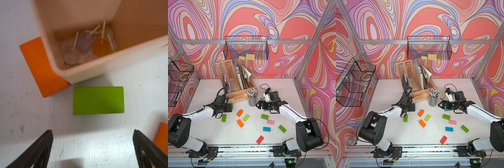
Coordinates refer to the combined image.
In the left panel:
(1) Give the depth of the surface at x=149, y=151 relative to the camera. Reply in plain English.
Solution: 0.066 m, roughly.
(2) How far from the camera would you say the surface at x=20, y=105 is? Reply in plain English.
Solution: Roughly 0.130 m from the viewpoint.
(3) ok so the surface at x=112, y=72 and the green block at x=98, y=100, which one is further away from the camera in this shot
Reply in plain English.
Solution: The surface at x=112, y=72 is more distant.
